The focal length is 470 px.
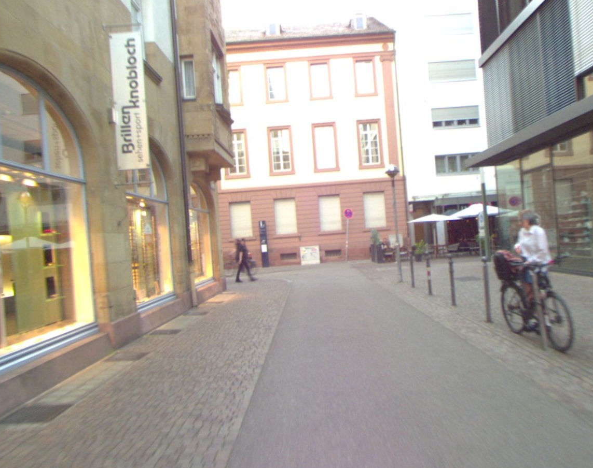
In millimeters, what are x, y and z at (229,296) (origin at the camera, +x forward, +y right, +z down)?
(14578, -2031, 1936)

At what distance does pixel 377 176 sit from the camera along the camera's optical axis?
28.5m

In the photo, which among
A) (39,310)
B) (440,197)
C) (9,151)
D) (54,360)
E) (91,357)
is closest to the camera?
(54,360)

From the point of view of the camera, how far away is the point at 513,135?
49.8 feet

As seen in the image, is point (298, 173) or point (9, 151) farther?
point (298, 173)

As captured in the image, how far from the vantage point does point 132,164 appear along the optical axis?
7.48 meters

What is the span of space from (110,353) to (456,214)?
913 inches

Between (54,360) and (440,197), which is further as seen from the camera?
(440,197)

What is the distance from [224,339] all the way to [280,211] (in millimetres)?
20978

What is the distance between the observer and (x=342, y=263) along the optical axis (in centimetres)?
2730

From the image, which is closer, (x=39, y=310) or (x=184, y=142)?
(x=39, y=310)

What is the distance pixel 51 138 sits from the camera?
23.0ft

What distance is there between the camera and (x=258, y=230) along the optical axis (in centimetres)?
2883

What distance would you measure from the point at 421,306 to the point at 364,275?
8.67 metres

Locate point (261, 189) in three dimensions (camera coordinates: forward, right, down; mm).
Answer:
(28756, -2042, -2665)

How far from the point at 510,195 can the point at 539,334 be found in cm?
2499

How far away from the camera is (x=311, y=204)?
28.8 meters

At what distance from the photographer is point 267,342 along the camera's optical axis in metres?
7.71

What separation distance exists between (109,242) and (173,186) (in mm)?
3724

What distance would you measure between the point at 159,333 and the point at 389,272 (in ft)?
41.3

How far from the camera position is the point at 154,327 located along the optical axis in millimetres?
8852

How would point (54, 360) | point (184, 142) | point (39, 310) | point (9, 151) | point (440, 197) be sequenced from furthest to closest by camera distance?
point (440, 197) > point (184, 142) > point (9, 151) > point (39, 310) > point (54, 360)

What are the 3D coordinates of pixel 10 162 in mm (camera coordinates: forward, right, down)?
(7530, -4379, -1097)
